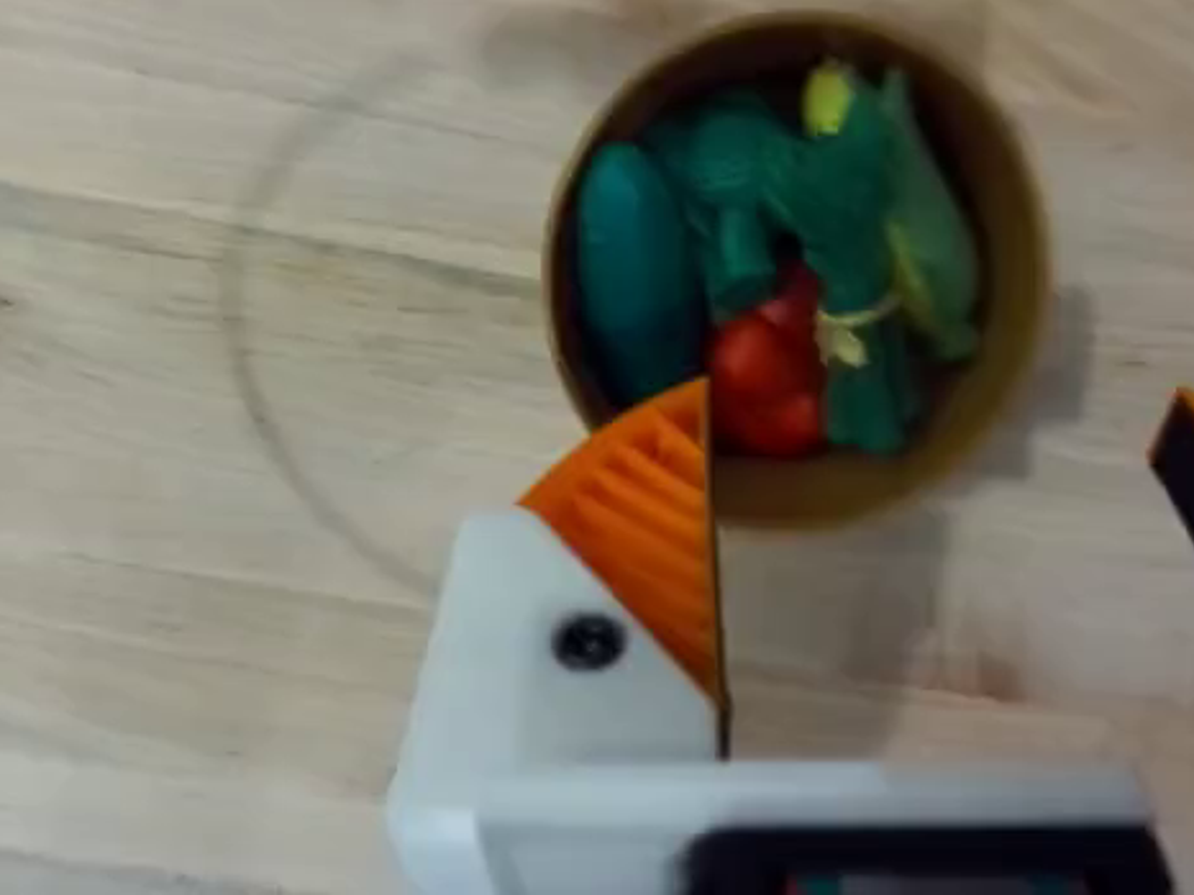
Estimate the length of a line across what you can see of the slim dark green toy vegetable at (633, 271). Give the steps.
Physical size ~ 3.7 cm
Endpoints: (576, 283), (694, 260)
Apparent size = sqrt((694 - 576)**2 + (283 - 260)**2) = 120 px
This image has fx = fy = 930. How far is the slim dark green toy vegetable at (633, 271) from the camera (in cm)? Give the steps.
Depth = focal length * physical size / apparent size = 930 * 3.7 / 120 = 28.7 cm
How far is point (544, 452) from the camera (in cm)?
36.2
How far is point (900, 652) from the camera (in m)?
0.37
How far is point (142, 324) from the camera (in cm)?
35.6
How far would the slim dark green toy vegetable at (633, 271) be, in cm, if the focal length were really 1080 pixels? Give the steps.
Depth = focal length * physical size / apparent size = 1080 * 3.7 / 120 = 33.3 cm
